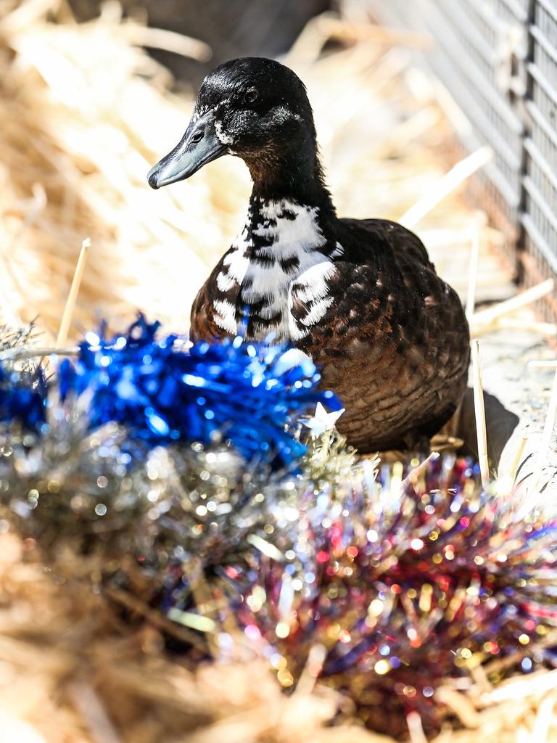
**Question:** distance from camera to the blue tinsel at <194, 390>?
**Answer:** ~1075mm

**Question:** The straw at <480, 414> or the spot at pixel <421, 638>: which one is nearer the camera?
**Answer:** the spot at pixel <421, 638>

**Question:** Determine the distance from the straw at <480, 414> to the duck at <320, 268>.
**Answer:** ~162mm

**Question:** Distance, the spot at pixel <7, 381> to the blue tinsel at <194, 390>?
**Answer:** ~126mm

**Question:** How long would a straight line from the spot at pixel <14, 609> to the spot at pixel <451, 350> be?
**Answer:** ~440mm

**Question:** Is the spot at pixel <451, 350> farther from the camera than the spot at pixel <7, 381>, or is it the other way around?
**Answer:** the spot at pixel <451, 350>

